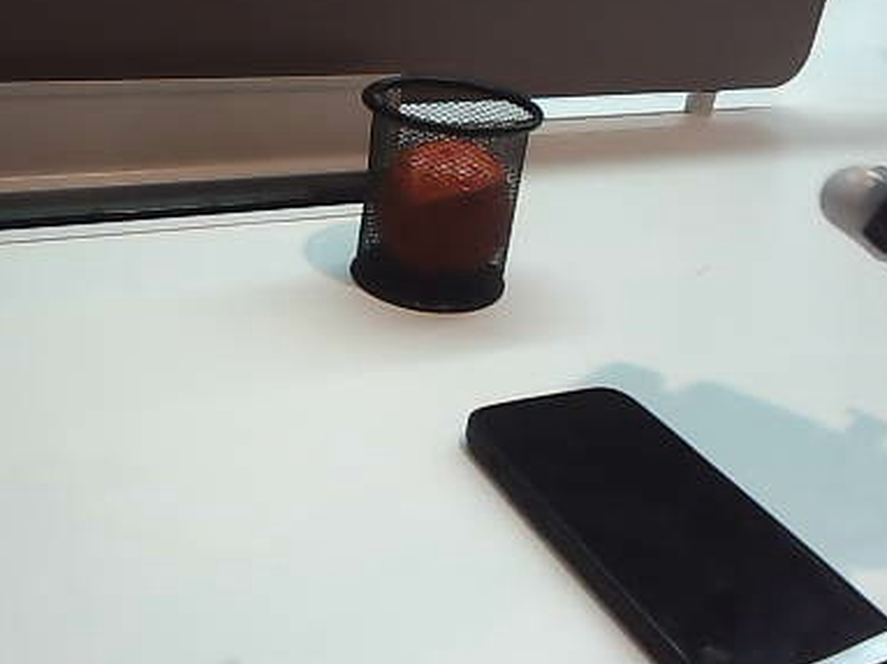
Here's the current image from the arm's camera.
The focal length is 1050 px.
**Question:** How much jaw opening does the red ball require?
**Answer:** about 6.7 cm

**Question:** Can you estimate how far the red ball at 443,195 is from the phone at 751,623?
**Answer:** about 25.4 cm

**Question:** Which is the more distant of the red ball and the phone at 751,623?
**Answer:** the red ball

